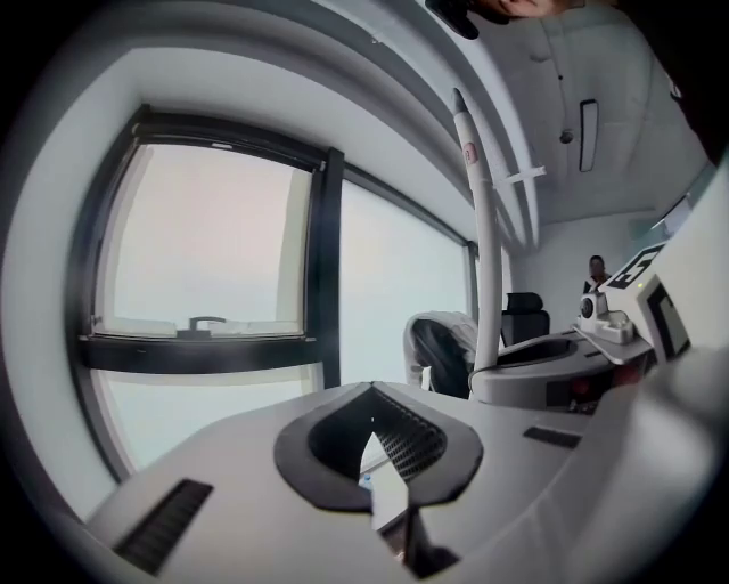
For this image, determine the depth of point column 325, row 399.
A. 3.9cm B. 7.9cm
B. 7.9cm
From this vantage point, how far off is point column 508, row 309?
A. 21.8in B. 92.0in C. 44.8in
C. 44.8in
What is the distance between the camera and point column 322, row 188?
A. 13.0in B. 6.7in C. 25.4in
C. 25.4in
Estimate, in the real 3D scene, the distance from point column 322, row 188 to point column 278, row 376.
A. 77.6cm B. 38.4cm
A. 77.6cm
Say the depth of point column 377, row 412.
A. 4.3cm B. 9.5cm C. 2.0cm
B. 9.5cm
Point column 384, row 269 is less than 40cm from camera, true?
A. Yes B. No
B. No
